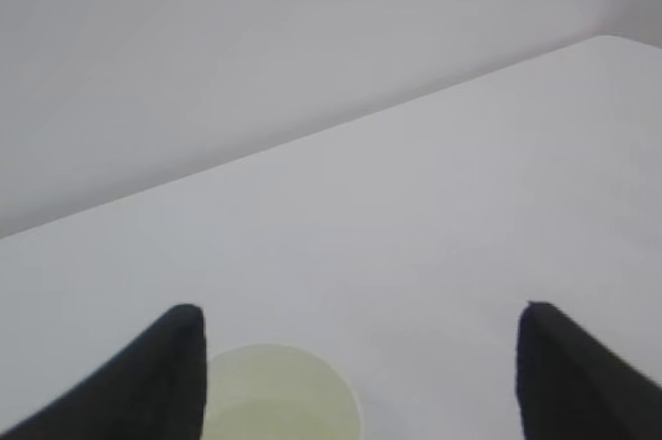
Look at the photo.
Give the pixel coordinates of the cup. x=277, y=434
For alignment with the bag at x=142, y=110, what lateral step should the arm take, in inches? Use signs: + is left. Not visible.
